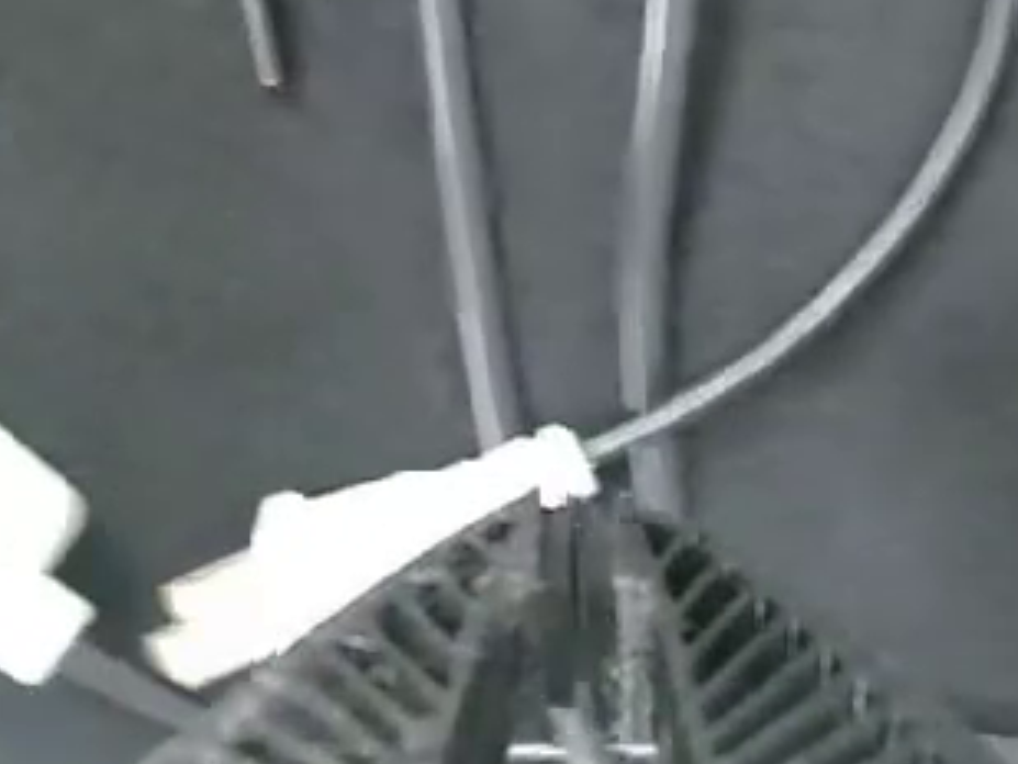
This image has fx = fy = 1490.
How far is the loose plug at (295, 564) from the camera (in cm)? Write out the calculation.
Actual size ≈ 5.9 cm
Opposite edges: (142, 641), (566, 428)
Apparent size = sqrt((566 - 142)^2 + (641 - 428)^2) = 474 px
Depth = focal length * actual size / apparent size = 1490 * 5.9 / 474 = 18.5 cm
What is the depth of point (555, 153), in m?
0.176
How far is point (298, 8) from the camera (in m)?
0.177
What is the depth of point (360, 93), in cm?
17.7
